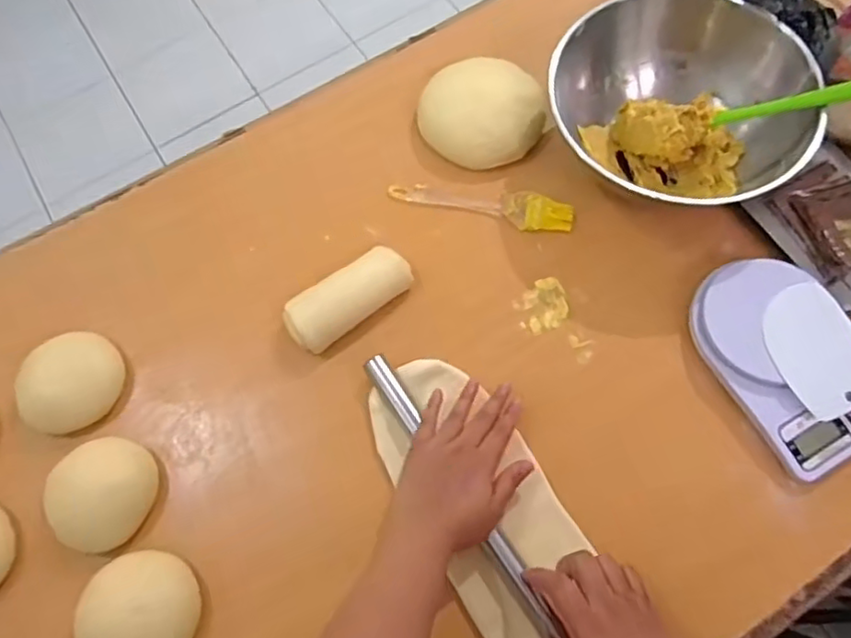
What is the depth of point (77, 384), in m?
0.61
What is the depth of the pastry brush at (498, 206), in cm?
70.3
